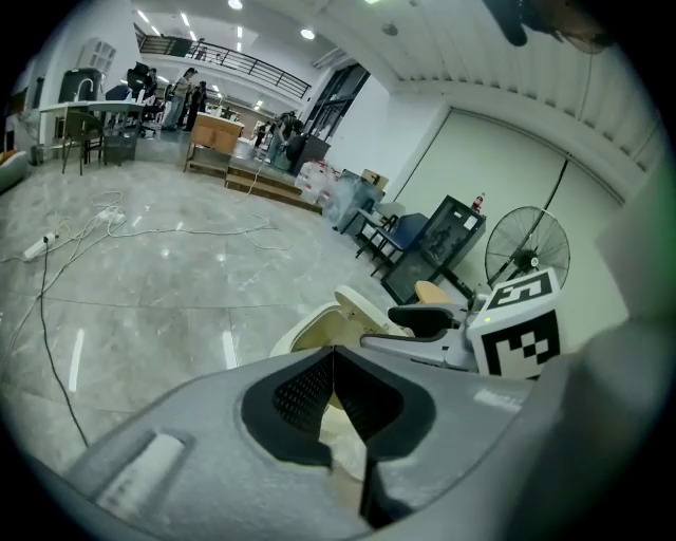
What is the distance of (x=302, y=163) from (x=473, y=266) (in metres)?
3.22

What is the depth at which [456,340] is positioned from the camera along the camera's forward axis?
0.12 m

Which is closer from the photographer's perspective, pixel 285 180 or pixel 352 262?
pixel 352 262

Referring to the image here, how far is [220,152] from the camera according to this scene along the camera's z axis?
5.252ft

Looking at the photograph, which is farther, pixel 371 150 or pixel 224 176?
pixel 371 150

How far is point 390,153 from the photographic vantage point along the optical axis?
209.9 centimetres

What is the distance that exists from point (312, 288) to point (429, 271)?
986 millimetres

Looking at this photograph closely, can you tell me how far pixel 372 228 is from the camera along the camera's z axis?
7.873 feet

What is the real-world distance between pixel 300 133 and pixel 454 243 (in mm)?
3001

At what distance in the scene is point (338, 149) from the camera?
118.88 inches

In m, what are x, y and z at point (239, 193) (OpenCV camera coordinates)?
(-1.130, -0.887, 1.628)

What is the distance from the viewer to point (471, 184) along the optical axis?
1464 millimetres

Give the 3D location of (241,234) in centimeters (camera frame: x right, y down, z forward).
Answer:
(-70.4, -26.1, 109.3)

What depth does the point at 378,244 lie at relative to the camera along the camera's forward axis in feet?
7.38

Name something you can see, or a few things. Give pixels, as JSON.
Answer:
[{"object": "fan", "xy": [527, 254]}, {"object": "bin", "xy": [317, 330]}]

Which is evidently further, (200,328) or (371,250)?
(371,250)

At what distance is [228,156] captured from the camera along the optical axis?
168.8 centimetres

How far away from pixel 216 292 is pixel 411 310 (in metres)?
0.81
